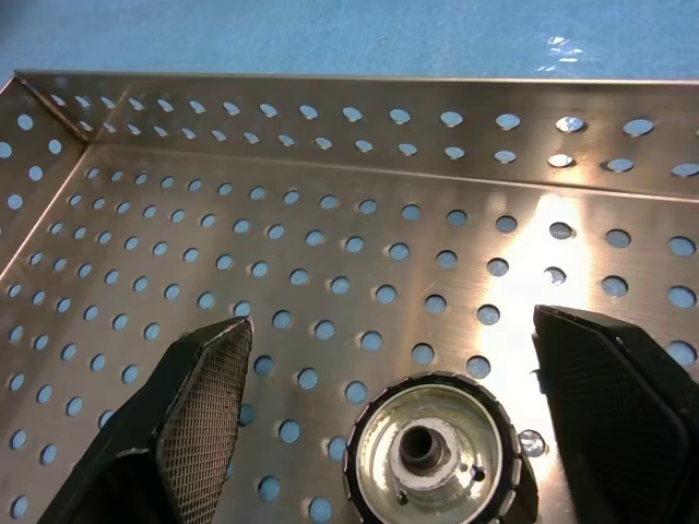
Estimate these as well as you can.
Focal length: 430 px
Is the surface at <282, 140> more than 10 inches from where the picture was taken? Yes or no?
no
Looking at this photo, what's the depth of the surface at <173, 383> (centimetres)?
6.8 centimetres
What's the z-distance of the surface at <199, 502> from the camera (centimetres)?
7.0 centimetres
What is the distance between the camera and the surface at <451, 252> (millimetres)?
145 millimetres
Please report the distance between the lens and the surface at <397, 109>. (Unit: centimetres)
14.4 centimetres
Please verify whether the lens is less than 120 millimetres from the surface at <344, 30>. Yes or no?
no
